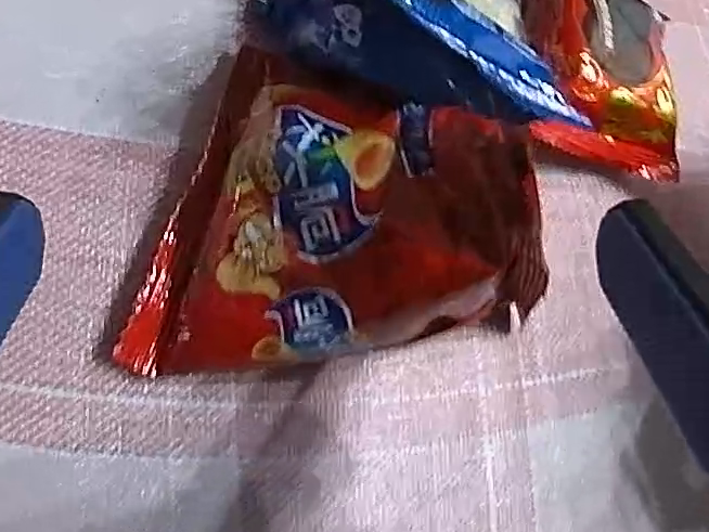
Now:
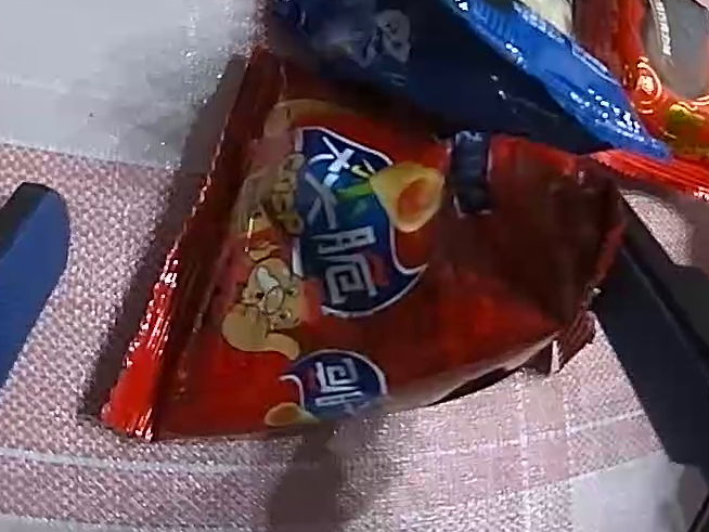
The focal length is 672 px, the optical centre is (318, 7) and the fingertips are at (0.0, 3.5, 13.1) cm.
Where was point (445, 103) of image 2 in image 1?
[394, 81]
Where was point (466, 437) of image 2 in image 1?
[431, 384]
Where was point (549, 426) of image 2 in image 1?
[506, 378]
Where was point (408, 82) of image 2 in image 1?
[362, 64]
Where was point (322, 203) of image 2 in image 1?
[296, 166]
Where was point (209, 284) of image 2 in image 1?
[205, 239]
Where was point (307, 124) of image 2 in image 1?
[285, 103]
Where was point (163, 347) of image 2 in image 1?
[167, 294]
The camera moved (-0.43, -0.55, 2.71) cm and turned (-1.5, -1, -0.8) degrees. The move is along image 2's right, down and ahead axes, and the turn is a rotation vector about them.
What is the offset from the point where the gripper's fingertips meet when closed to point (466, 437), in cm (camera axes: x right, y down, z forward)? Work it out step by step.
Same point in image 1: (431, 384)
Lens distortion: too large to triangulate
Depth by eye ≈ 13.6 cm
Right of the camera ≈ 3.6 cm
Down from the camera ≈ 10.5 cm
From the fingertips = (right, down, depth) - fingertips = (3.6, 10.5, 13.6) - (0.0, 3.5, 13.1) = (3.6, 7.0, 0.5) cm
Between the fingers? no
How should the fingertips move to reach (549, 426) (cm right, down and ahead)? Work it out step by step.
Same point in image 1: (506, 378)
Lens distortion: too large to triangulate
Depth by eye ≈ 14.4 cm
Right of the camera ≈ 6.1 cm
Down from the camera ≈ 11.1 cm
From the fingertips = (right, down, depth) - fingertips = (6.1, 11.1, 14.4) - (0.0, 3.5, 13.1) = (6.1, 7.6, 1.3) cm
Between the fingers? no
